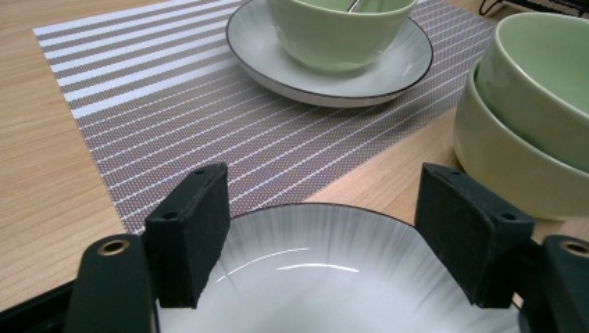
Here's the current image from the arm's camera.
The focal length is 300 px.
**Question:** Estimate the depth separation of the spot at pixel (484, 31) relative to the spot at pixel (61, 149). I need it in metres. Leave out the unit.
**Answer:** 0.154

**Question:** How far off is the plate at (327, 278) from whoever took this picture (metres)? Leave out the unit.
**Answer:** 0.151

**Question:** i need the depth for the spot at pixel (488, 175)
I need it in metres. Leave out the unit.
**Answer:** 0.177

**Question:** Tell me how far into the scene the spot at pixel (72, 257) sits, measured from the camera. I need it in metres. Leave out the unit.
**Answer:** 0.160

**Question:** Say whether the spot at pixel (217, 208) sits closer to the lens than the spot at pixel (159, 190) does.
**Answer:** Yes

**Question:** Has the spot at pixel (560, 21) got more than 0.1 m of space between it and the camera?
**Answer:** Yes

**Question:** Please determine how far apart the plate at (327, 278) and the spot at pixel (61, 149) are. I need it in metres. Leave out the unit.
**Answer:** 0.195

